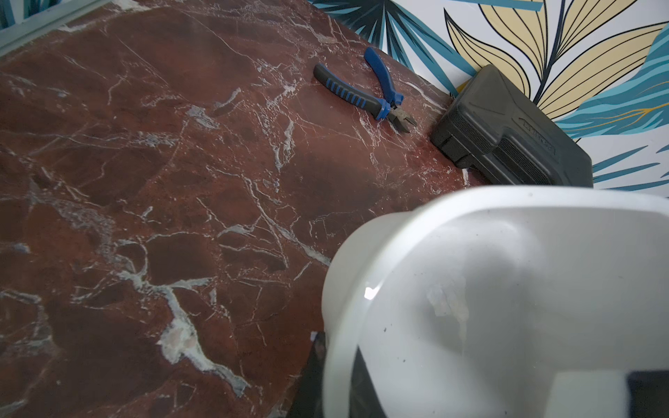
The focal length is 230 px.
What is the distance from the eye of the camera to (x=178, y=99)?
0.226 metres

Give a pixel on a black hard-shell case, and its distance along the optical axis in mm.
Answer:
(506, 134), 310 mm

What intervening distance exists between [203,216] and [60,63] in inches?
6.91

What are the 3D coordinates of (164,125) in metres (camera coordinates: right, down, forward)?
(-0.152, -0.069, 0.210)

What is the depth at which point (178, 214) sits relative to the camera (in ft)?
0.608

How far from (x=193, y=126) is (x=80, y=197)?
0.317 ft

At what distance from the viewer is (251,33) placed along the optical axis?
0.300 meters

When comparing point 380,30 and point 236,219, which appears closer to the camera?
point 236,219

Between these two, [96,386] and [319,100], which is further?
[319,100]

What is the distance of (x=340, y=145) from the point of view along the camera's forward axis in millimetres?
278

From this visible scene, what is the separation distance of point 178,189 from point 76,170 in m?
0.066

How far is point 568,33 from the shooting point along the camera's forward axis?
34.6 centimetres

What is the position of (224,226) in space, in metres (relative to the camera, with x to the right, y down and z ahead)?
(-0.091, 0.015, 0.195)

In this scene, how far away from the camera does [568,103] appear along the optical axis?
16.19 inches

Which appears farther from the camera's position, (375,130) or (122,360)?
(375,130)

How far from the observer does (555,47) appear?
1.184 ft

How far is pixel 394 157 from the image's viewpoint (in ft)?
0.996

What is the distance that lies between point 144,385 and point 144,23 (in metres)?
0.314
